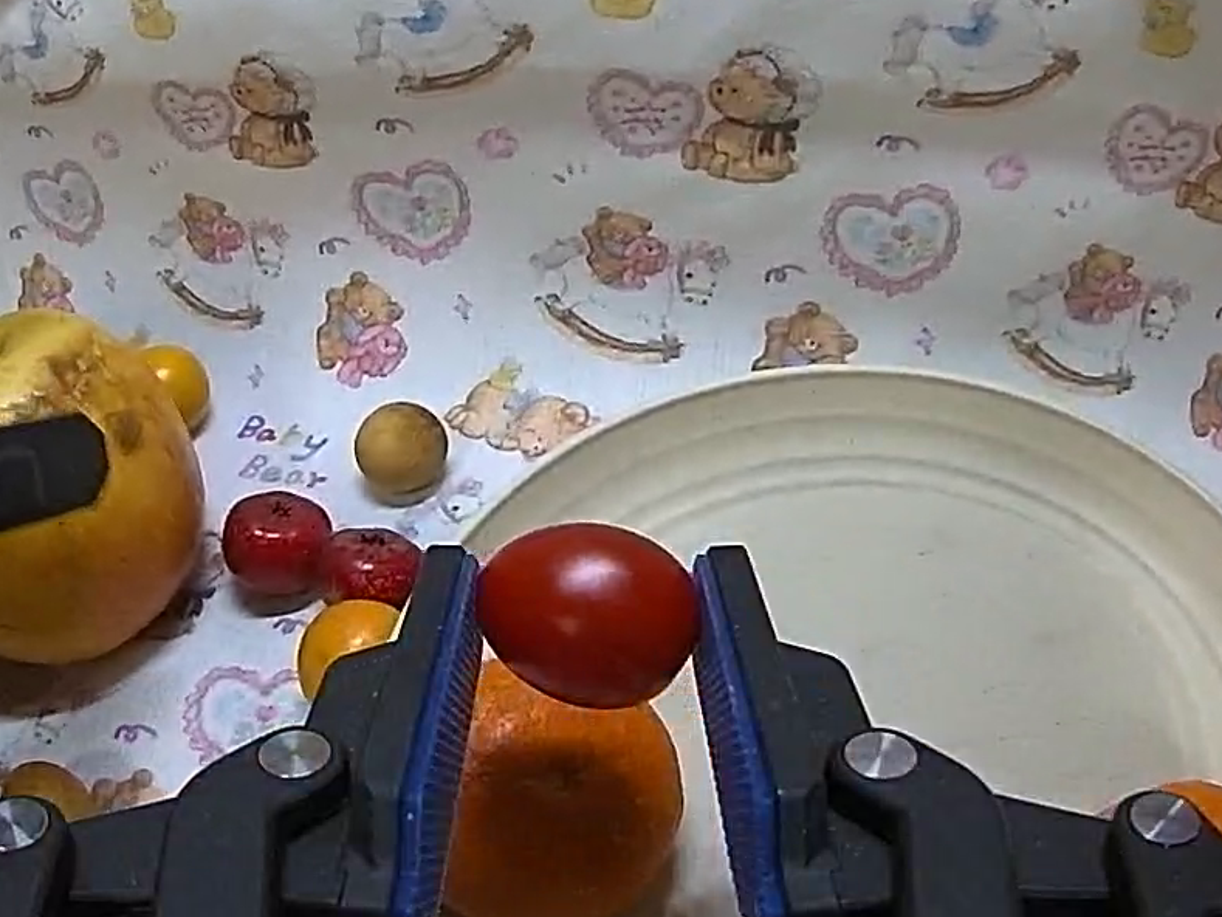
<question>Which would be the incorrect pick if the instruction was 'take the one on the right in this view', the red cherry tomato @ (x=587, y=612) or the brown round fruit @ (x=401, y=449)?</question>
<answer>The brown round fruit</answer>
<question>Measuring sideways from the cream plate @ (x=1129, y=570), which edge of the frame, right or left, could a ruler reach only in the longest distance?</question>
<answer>Left</answer>
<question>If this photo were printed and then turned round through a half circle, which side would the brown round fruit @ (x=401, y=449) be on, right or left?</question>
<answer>Right</answer>
